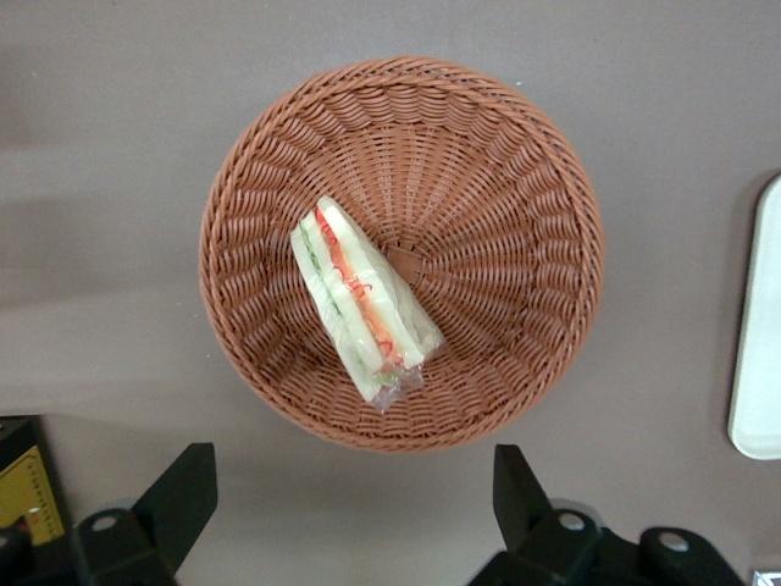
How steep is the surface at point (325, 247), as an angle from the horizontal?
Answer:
45 deg
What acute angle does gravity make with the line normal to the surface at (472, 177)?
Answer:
9 deg
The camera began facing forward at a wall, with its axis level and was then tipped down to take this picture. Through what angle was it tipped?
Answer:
74 deg
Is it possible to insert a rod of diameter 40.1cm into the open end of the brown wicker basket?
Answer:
no
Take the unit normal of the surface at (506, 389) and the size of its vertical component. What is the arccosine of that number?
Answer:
63 deg
